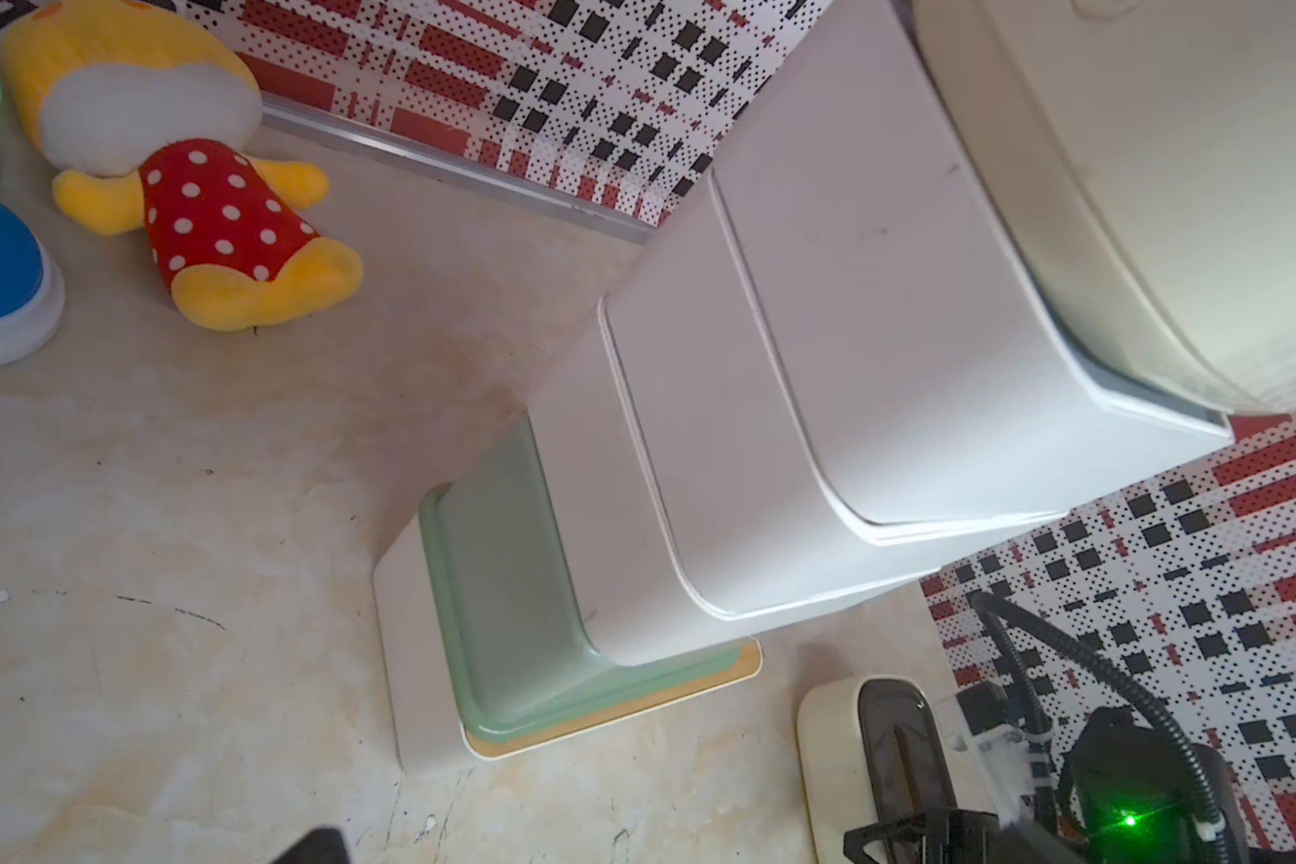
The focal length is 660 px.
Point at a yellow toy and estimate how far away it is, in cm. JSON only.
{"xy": [135, 98], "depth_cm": 34.7}
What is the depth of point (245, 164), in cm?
38.3
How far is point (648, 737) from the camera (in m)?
0.476
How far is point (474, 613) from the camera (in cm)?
30.9
